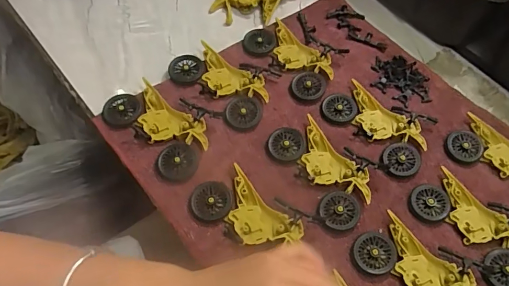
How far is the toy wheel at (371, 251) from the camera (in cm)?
34.9
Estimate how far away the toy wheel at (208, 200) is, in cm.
36.0
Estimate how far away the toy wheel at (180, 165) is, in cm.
37.6
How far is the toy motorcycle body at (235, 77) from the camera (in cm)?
43.6
